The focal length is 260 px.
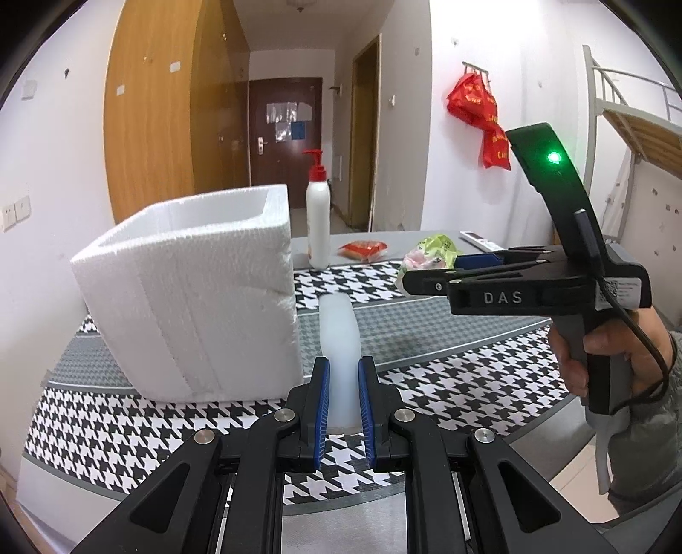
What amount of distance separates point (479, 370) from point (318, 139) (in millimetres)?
3857

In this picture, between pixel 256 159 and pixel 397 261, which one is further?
pixel 256 159

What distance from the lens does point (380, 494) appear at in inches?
6.25

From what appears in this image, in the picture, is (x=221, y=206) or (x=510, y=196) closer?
(x=221, y=206)

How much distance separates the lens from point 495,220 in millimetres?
1596

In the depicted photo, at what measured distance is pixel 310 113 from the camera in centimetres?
304.5

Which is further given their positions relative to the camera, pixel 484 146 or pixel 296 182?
pixel 296 182

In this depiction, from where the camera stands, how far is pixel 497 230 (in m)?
1.651

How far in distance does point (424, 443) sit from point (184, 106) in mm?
1581

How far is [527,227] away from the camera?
1707 mm

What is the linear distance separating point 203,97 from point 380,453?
1714 millimetres

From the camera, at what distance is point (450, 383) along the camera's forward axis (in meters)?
0.253

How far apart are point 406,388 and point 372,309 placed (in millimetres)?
141

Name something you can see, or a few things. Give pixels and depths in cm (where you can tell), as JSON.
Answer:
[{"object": "white foam strip", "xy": [340, 341], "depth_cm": 13.7}, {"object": "white foam box", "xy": [192, 298]}, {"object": "packet", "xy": [431, 252], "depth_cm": 26.0}]

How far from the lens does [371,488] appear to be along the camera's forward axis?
163mm

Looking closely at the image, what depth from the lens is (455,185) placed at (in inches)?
55.12

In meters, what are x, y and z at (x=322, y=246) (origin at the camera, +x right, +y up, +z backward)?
(-0.036, 0.088, -0.460)

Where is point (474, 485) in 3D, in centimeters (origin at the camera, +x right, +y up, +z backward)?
(3.6, -5.2, -5.2)
